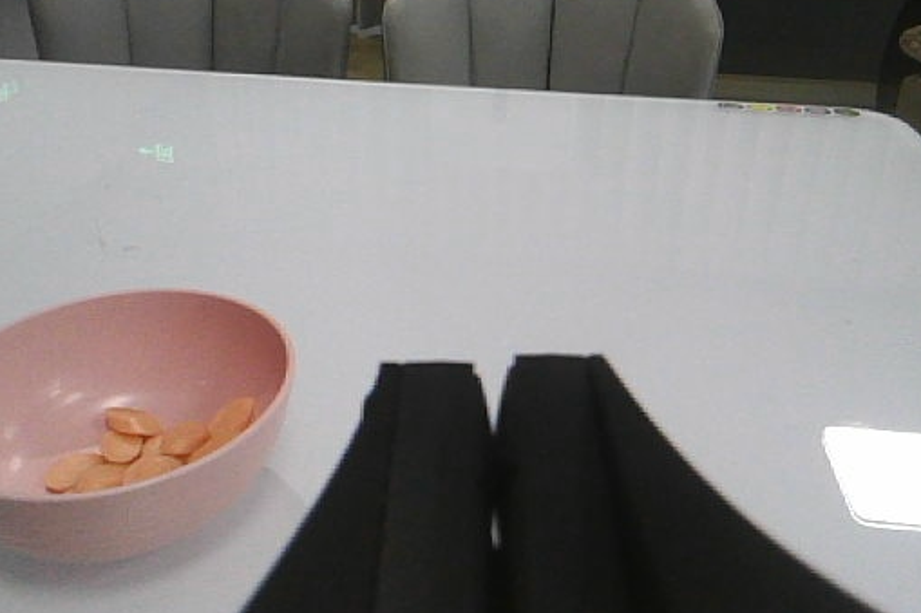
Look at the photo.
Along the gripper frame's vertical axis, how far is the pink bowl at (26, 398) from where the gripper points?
down by 0.133 metres

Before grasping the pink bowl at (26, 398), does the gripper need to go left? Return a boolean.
true

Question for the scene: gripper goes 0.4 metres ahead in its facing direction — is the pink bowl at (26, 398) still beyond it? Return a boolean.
false

